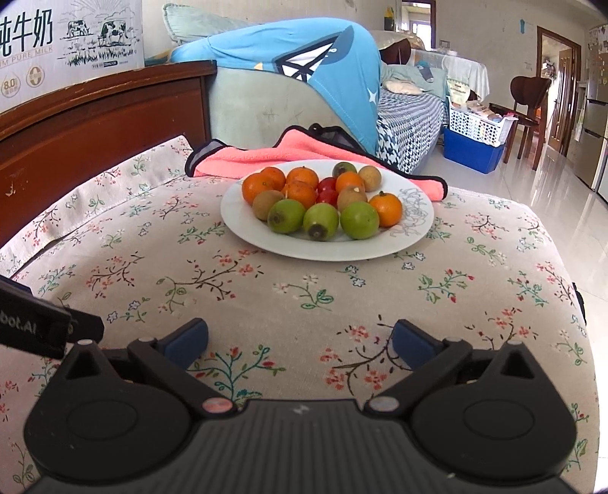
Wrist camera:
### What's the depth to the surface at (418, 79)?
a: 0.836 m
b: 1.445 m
b

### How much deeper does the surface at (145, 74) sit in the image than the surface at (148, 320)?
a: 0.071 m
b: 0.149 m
b

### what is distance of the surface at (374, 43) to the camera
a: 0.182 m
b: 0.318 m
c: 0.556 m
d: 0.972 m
b

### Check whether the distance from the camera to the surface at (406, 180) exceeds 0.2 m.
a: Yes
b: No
a

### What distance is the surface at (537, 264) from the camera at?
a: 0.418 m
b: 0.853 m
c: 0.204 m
c

